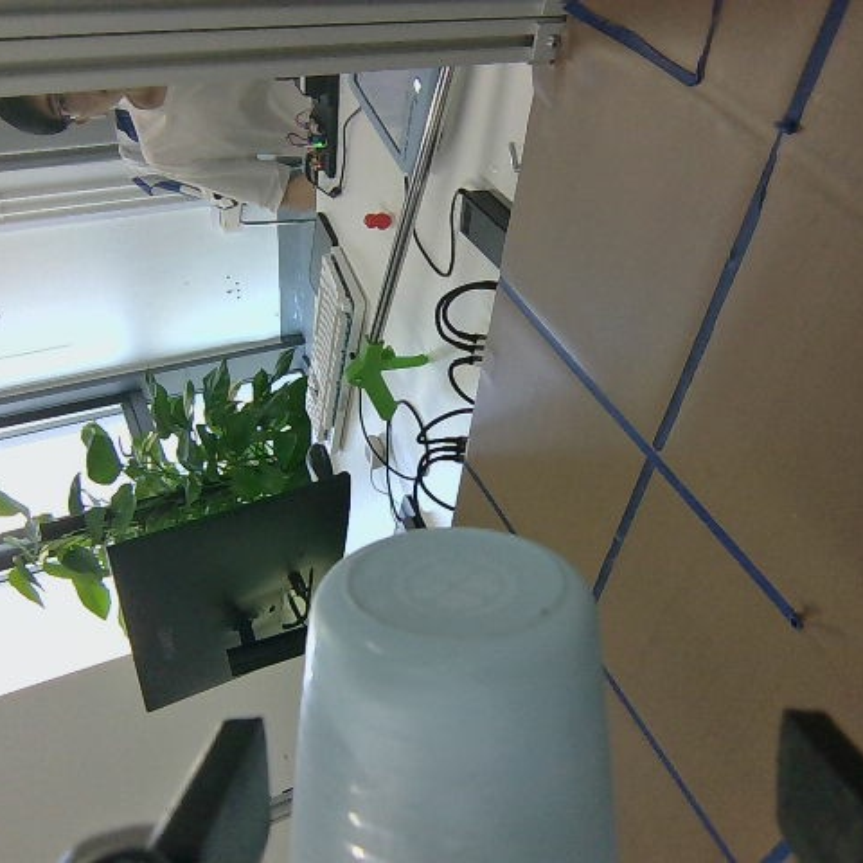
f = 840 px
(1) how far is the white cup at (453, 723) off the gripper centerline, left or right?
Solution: left: 0.012 metres
